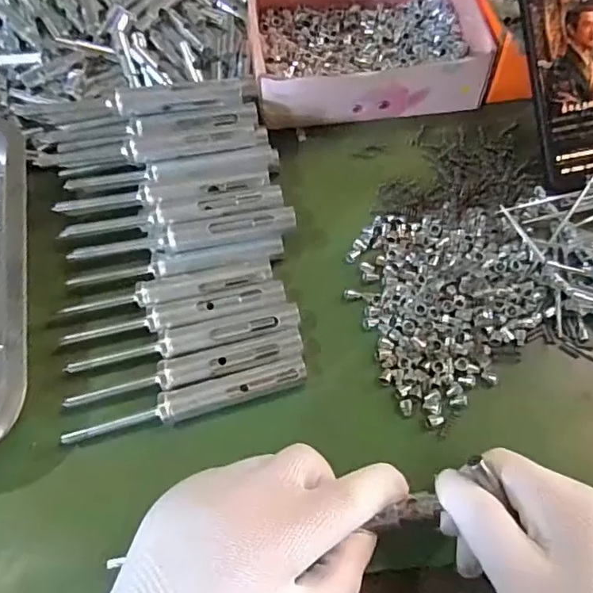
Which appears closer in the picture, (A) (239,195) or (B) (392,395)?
(B) (392,395)

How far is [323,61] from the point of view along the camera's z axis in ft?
1.391

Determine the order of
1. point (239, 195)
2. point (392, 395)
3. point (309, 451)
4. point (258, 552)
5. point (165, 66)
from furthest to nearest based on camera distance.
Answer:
1. point (165, 66)
2. point (239, 195)
3. point (392, 395)
4. point (309, 451)
5. point (258, 552)

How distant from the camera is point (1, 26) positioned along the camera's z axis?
1.420 feet

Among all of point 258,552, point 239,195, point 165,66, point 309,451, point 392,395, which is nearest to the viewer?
point 258,552

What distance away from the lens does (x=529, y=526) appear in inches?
9.04

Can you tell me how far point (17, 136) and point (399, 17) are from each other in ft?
1.041

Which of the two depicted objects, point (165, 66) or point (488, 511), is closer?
point (488, 511)

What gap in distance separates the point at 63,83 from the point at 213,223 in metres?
0.195

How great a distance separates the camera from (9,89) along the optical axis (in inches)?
17.06

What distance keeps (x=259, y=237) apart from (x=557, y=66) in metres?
0.240

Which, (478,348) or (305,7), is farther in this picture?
(305,7)

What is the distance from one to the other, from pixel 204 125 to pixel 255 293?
130 mm

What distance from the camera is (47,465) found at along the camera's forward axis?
32.8 centimetres

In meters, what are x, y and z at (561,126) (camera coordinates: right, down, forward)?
(0.189, -0.121, 0.359)

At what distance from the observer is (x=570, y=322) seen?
12.81 inches

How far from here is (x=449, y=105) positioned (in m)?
0.399

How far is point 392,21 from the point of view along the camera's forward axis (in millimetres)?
439

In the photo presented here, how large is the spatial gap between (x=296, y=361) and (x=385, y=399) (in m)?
0.059

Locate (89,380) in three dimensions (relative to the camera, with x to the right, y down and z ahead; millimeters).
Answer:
(-130, 52, 345)

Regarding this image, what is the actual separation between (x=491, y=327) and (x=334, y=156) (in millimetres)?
177

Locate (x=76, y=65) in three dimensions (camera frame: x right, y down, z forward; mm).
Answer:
(-177, -188, 433)

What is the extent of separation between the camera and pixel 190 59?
1.423 ft
